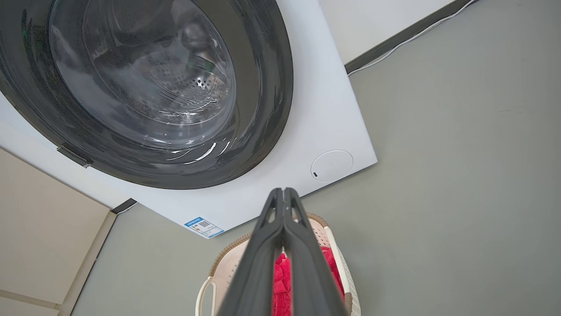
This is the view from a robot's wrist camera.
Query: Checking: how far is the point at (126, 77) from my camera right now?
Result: The point at (126, 77) appears at a camera distance of 396 millimeters.
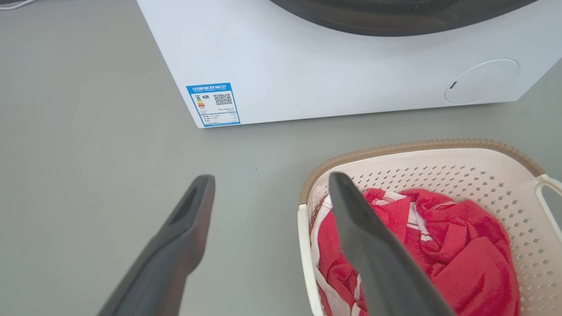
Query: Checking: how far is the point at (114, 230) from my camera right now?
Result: The point at (114, 230) appears at a camera distance of 412 millimeters.
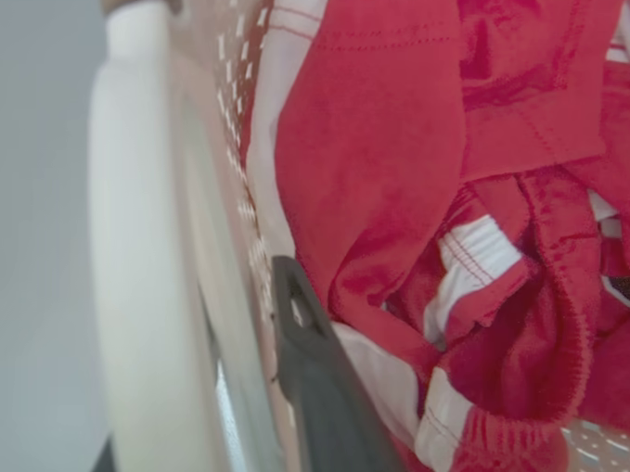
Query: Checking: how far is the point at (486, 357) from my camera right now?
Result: The point at (486, 357) appears at a camera distance of 151 millimeters.
